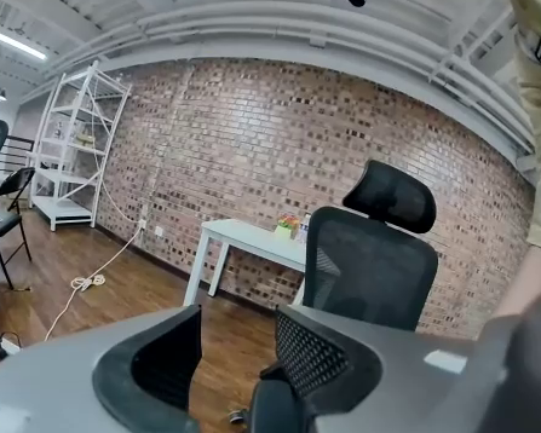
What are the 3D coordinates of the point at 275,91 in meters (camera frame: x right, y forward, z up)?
(0.078, 1.481, 1.128)

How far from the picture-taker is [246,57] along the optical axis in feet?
4.877

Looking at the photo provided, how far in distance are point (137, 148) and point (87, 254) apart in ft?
4.097

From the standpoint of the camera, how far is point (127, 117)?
1.624 m

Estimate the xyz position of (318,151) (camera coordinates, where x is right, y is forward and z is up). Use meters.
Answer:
(0.406, 1.470, 0.528)

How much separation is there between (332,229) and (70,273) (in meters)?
1.740

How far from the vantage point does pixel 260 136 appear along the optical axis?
59.28 inches

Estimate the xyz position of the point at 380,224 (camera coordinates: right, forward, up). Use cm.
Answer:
(35.4, 56.0, -2.4)

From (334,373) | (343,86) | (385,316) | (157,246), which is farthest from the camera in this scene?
(157,246)

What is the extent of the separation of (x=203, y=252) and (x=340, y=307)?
78.5 centimetres

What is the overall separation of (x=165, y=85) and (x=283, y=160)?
1619 millimetres

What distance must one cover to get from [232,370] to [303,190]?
1.348 m

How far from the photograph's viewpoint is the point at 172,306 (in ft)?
3.794

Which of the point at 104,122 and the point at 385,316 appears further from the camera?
the point at 104,122

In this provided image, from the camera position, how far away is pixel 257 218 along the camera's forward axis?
1.528m

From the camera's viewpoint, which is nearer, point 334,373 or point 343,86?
point 334,373

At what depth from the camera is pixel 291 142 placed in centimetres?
148.6

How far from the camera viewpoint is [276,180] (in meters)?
1.506

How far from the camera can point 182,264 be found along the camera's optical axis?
5.236 ft

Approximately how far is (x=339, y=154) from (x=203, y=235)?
4.012 feet

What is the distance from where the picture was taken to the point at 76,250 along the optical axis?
1.113m

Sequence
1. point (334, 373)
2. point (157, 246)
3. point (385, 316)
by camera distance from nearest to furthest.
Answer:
1. point (334, 373)
2. point (385, 316)
3. point (157, 246)

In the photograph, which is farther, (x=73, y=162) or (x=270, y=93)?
(x=73, y=162)
